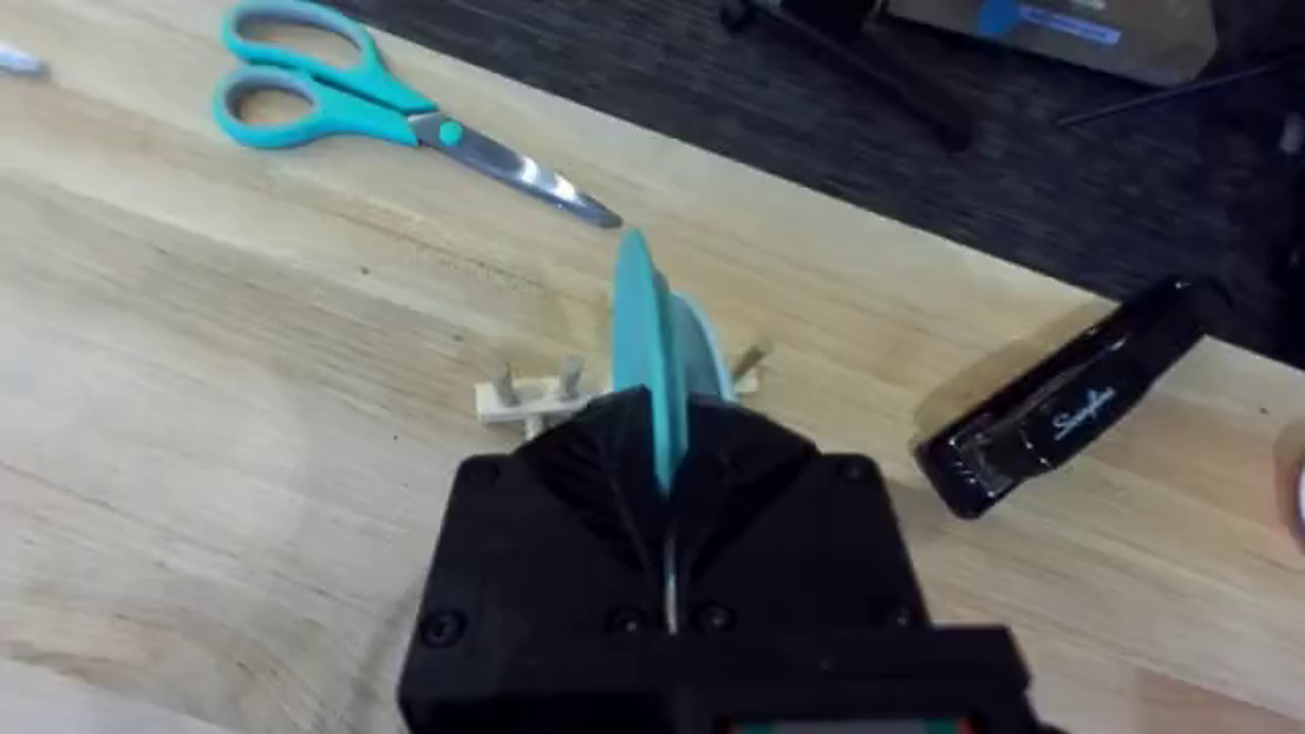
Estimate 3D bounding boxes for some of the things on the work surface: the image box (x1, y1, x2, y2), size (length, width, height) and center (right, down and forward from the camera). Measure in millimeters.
- black stapler: [916, 277, 1230, 520], [169, 40, 63], [206, 8, 346] mm

